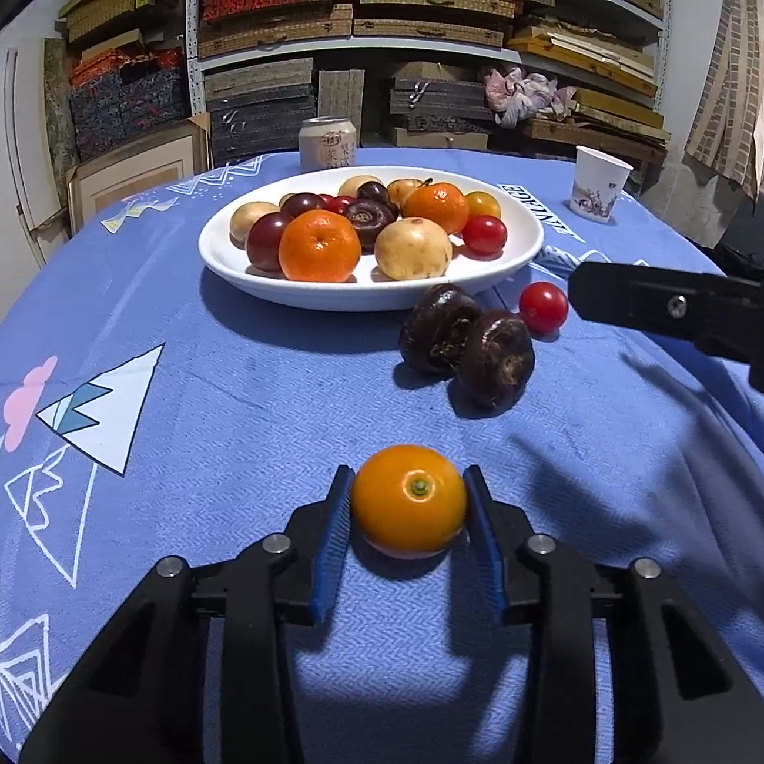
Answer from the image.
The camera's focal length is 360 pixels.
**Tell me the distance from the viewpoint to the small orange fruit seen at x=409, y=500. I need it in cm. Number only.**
9.6

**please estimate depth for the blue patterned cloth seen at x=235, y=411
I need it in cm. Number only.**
15.7

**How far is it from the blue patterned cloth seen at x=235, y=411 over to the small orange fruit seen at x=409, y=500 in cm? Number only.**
10.4

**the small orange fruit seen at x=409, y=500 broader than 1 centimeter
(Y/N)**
Y

